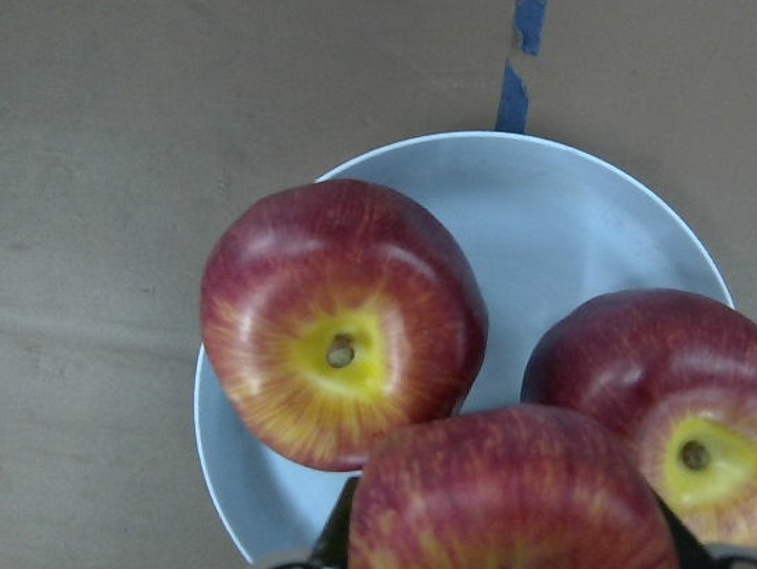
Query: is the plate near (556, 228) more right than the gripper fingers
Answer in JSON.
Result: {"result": true}
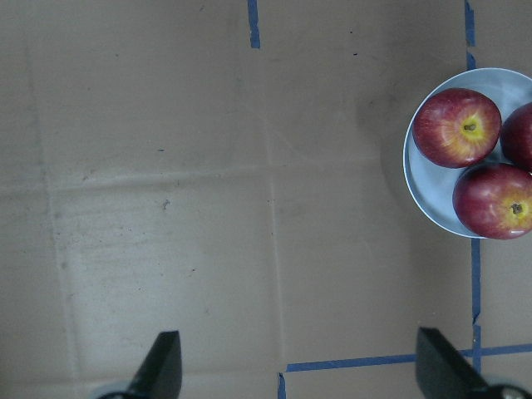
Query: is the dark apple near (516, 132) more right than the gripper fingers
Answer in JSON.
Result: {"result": true}
